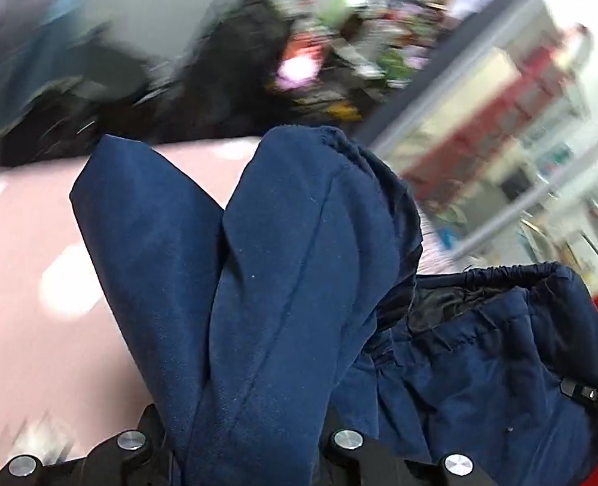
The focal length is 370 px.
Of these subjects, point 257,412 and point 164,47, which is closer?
point 257,412

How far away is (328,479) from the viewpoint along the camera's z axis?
64mm

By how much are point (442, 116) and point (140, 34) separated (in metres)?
1.76

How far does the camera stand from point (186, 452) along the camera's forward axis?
0.06 meters

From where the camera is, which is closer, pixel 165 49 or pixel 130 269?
pixel 130 269

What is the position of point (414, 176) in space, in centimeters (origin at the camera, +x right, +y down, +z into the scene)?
(86.2, -49.7, 260.2)

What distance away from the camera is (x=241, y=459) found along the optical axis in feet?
0.21

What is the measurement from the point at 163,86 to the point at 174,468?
141.6 cm

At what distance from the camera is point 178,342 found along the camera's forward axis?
0.260 feet

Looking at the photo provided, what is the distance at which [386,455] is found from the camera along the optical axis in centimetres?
6.6

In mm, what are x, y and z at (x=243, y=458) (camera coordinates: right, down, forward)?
(-10, 43, 64)

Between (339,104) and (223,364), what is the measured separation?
102.5 cm

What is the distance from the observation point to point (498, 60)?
1.70 metres

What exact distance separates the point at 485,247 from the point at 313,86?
1.31m

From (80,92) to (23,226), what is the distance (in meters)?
0.67

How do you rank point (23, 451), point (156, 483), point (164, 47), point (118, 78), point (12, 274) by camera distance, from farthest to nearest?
1. point (164, 47)
2. point (118, 78)
3. point (12, 274)
4. point (23, 451)
5. point (156, 483)

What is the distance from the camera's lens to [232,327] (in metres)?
0.08

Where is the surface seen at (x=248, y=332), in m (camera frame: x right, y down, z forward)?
(-0.011, 0.020, 0.081)

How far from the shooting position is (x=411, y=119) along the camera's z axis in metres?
2.01

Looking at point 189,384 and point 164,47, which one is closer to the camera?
point 189,384

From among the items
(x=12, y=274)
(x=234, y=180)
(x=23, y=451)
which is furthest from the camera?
(x=234, y=180)

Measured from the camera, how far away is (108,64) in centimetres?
89.1

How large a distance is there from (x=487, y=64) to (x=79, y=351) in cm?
224.0
